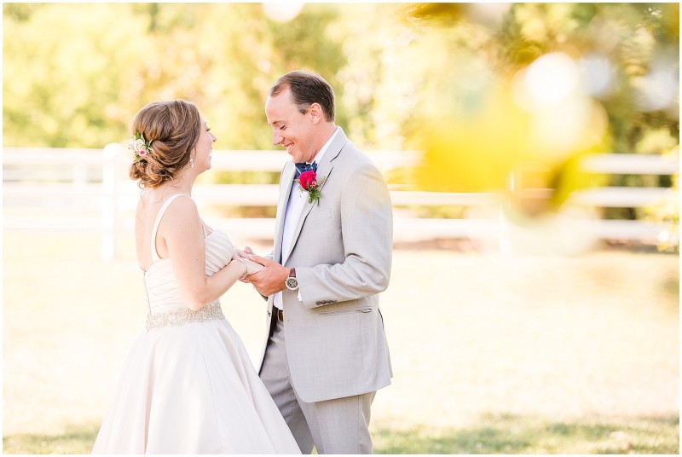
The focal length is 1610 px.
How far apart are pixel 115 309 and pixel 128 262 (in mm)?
4683

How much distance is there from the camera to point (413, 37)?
1995 mm

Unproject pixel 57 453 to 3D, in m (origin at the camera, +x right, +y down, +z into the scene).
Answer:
(-1.60, 1.27, 9.07)

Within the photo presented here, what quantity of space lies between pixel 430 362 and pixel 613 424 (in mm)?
3632

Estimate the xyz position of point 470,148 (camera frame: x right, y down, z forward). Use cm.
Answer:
(14, -9, 174)

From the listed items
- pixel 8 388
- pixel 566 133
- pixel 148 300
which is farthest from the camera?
pixel 8 388

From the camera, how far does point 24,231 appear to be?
966 inches

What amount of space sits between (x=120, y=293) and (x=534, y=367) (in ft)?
21.4

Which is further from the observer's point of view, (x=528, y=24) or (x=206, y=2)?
(x=206, y=2)

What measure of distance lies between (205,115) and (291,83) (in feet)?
83.6

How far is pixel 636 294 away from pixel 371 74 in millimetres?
4025

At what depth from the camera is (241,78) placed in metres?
27.7

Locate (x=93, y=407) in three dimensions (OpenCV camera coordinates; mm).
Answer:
(-1743, 1257, 11336)

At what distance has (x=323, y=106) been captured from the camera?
5.93 metres

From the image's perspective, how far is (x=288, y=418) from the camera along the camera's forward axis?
6.19m

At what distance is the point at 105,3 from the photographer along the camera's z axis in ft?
90.8

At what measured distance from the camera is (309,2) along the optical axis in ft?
9.57

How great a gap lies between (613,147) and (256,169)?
23490 millimetres

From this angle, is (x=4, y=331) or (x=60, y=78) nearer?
(x=4, y=331)

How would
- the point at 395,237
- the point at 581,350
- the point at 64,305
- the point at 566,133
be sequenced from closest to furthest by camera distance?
1. the point at 566,133
2. the point at 581,350
3. the point at 64,305
4. the point at 395,237

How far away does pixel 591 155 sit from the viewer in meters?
1.72

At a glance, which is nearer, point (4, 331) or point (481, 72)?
point (481, 72)

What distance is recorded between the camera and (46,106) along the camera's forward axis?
1602 inches
